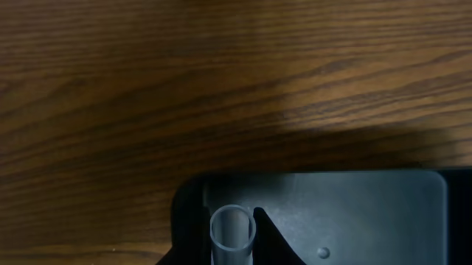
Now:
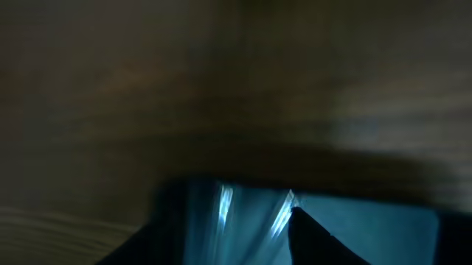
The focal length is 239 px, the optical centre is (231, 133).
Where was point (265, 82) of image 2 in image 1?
[263, 68]
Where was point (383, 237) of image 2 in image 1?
[399, 208]
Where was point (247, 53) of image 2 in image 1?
[241, 41]
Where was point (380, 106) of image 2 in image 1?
[379, 80]
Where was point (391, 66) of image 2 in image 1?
[383, 40]
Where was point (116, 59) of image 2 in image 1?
[95, 61]
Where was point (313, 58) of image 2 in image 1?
[308, 40]
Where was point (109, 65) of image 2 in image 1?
[88, 68]
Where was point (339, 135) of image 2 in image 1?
[344, 114]
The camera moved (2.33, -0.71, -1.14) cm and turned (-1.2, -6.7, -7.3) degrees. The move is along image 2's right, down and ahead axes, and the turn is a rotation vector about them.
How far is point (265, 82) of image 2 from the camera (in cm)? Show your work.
In image 1: (263, 68)
Lens distortion: small
Without the rotation = (263, 68) rotated by (1.2, 6.7, 7.3) degrees = (301, 67)
Disparity in x = 301 − 265 = 36 px
Pixels from centre = 301 − 231 = 70 px
Depth = (focal length × move right − pixels from centre × move ahead) / disparity = (239 × 2.33 − 70 × (-1.14)) / 36 = (556.87 − (-79.8)) / 36 = 636.67 / 36 = 17.7 cm
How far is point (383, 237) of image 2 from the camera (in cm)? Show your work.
In image 1: (399, 208)
Lens distortion: small
Without the rotation = (399, 208) rotated by (1.2, 6.7, 7.3) degrees = (431, 234)
Disparity in x = 431 − 383 = 48 px
Pixels from centre = 431 − 231 = 200 px
Depth = (focal length × move right − pixels from centre × move ahead) / disparity = (239 × 2.33 − 200 × (-1.14)) / 48 = (556.87 − (-228)) / 48 = 784.87 / 48 = 16.4 cm
